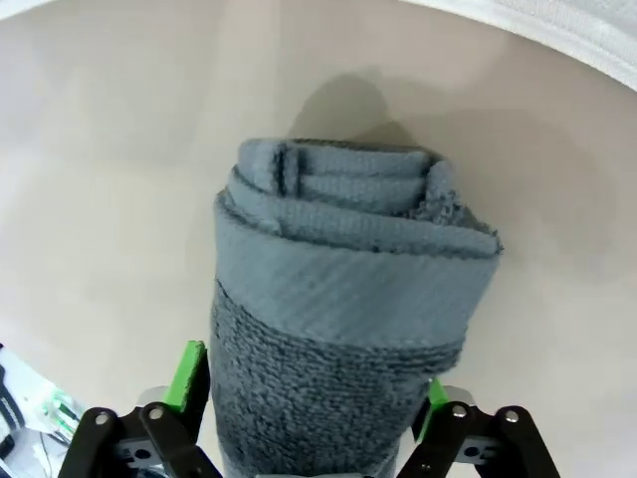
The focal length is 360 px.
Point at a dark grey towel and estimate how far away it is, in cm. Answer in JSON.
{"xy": [348, 299], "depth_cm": 7.5}
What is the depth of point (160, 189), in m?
0.162
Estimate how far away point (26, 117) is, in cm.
17.1
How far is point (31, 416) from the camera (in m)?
0.407
